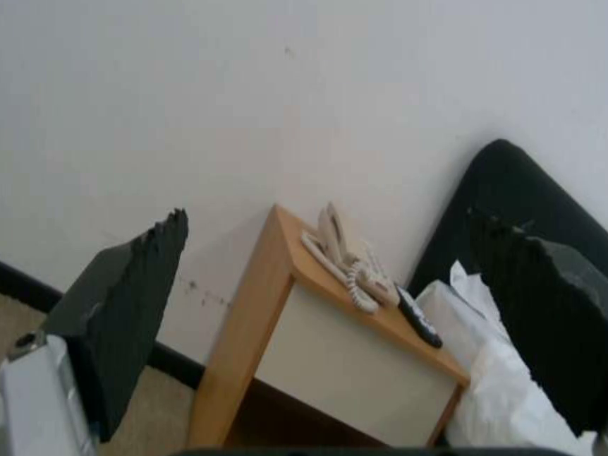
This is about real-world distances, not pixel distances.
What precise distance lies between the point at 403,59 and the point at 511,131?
0.343m

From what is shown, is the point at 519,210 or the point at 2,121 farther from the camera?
the point at 519,210

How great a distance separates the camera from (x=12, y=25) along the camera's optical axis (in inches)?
26.69

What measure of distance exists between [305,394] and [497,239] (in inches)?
21.52

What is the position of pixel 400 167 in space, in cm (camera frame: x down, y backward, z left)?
(-11.7, -88.4, -24.8)

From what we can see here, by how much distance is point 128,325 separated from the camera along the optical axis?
85 mm

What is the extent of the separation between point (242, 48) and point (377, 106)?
332 millimetres

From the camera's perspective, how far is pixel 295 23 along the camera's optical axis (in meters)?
0.761

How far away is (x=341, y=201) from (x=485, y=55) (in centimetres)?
44.5

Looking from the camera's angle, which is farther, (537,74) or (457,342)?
(537,74)

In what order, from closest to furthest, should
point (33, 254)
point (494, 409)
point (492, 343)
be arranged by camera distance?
point (494, 409) < point (492, 343) < point (33, 254)

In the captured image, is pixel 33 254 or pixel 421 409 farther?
pixel 33 254

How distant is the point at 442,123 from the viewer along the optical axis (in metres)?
0.874

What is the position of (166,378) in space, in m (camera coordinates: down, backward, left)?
(0.293, -0.896, 0.358)

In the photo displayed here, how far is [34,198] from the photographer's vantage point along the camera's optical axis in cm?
76.1

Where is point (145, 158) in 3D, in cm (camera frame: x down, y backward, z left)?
(-11.9, -77.9, 36.1)

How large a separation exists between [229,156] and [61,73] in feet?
1.204

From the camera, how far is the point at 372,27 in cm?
78.9

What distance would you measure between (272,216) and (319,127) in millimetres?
195

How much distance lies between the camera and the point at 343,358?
598 millimetres

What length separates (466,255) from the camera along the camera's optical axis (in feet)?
3.016

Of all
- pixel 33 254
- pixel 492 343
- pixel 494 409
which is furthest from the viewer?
pixel 33 254

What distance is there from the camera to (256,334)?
59.8 centimetres
